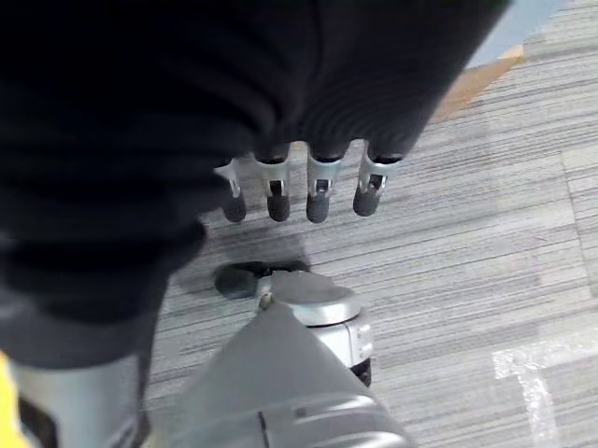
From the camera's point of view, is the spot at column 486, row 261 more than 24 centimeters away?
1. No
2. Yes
2
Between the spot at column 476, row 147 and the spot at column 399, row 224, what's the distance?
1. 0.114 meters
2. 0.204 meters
2
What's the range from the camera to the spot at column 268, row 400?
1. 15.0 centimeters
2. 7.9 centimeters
1
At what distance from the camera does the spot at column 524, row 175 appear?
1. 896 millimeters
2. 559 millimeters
2
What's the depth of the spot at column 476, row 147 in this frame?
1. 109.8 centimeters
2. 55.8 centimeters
2
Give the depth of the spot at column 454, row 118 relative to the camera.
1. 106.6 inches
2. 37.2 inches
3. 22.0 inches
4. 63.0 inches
3
